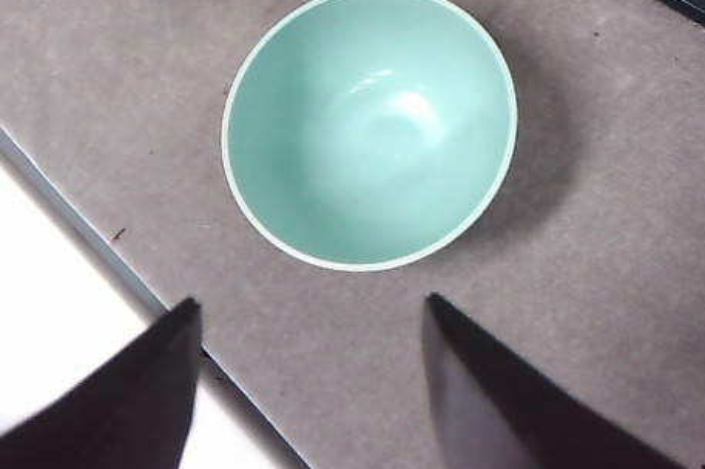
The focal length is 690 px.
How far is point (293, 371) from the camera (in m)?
0.313
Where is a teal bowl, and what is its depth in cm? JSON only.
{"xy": [369, 127], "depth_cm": 33.1}
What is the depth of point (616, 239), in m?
0.289
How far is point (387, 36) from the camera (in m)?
0.316
